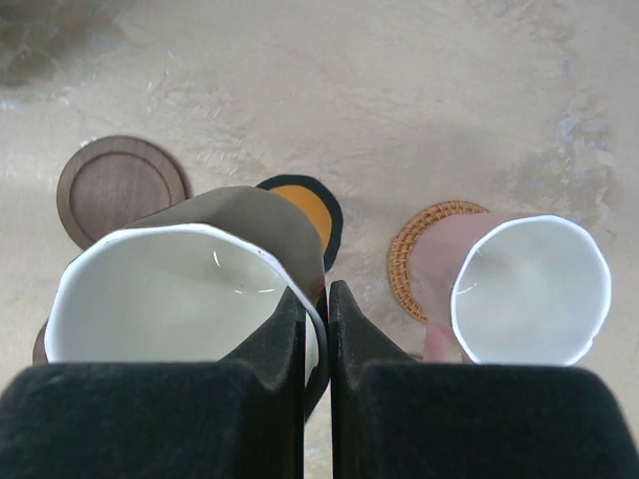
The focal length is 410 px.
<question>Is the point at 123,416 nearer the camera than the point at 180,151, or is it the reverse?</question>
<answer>the point at 123,416</answer>
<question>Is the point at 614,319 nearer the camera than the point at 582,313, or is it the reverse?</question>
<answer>the point at 582,313</answer>
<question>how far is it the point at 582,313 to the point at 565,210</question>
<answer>13.8 cm</answer>
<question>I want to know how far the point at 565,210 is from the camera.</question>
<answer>32.1 cm</answer>
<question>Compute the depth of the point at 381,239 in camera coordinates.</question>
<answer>31.1 cm</answer>
